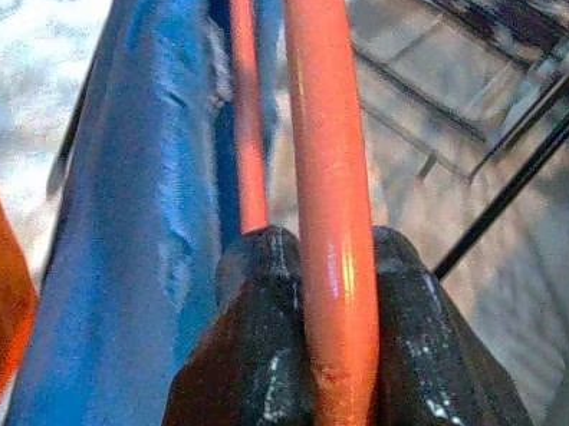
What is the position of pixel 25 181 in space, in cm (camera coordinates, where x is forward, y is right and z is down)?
(92.8, -41.1, -4.9)

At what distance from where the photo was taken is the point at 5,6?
1149mm

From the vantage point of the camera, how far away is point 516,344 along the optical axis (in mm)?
978

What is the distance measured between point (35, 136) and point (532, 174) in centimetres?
77.8

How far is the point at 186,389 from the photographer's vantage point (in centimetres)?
6.2

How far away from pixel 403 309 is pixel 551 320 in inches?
42.40

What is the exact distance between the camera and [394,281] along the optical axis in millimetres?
71

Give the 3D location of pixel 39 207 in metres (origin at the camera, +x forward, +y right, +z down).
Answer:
(0.907, -0.381, -0.008)

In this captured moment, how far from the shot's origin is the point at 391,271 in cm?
7.3

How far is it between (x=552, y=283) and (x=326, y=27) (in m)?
1.126

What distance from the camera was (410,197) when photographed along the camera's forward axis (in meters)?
1.118

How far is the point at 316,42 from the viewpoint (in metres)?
0.079

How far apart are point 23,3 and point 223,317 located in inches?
50.60

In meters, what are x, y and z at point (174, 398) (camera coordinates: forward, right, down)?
(0.063, -0.012, 0.020)

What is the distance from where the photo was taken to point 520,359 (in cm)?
96.2

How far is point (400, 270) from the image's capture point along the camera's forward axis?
74mm

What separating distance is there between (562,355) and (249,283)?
1058 mm
